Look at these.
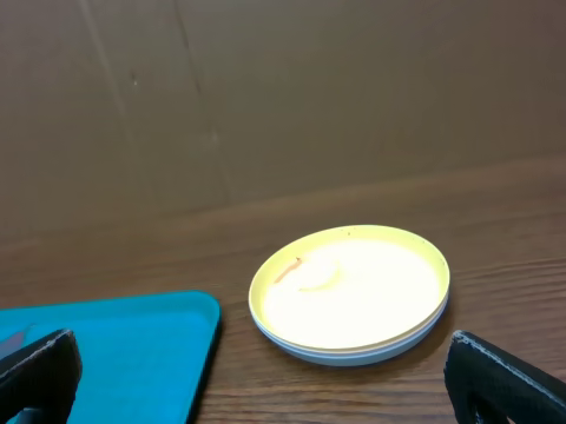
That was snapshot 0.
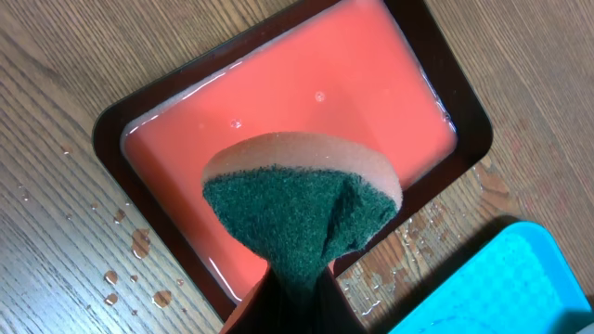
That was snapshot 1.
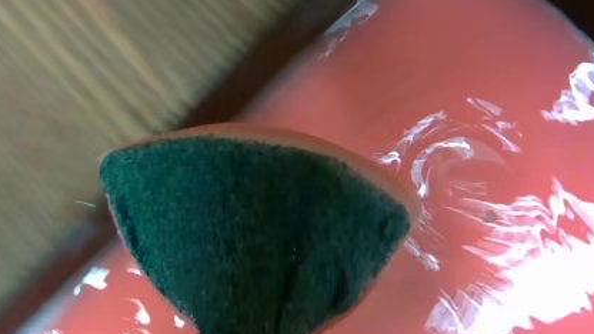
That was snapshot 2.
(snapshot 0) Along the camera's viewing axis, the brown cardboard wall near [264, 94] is fifty-seven centimetres out.
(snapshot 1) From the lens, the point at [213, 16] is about twenty-five centimetres away.
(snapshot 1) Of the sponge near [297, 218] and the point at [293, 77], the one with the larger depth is the point at [293, 77].
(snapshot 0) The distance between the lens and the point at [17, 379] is seven centimetres.
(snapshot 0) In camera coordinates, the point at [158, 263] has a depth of fifty-two centimetres.
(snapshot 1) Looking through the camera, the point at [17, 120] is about twenty-one centimetres away.
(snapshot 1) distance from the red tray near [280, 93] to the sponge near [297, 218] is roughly nineteen centimetres
